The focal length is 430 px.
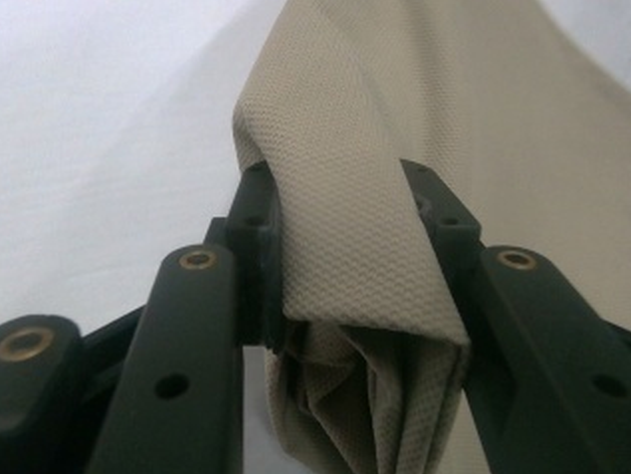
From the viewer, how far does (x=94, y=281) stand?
124 millimetres

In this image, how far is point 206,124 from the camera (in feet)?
0.49

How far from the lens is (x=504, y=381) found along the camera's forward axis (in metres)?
0.07

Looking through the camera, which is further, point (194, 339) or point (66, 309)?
point (66, 309)

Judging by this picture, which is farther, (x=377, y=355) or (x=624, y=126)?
(x=624, y=126)

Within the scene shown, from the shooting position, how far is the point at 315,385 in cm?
10.2

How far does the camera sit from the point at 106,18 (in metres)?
0.16

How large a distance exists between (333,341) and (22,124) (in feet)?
0.40

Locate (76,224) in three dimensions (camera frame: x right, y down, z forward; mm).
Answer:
(-72, -4, 128)

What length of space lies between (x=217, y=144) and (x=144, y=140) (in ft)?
0.08

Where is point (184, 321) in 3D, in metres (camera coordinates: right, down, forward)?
(-0.019, 0.013, 0.063)

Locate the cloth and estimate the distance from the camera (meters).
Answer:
(361,245), 0.083 meters

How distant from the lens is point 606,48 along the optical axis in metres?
0.22

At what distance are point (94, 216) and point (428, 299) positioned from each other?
0.10 metres

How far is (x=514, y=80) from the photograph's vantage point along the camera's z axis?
193mm

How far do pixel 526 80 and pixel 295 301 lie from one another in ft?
0.56

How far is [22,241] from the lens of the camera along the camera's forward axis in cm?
12.3

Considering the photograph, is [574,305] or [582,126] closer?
[574,305]
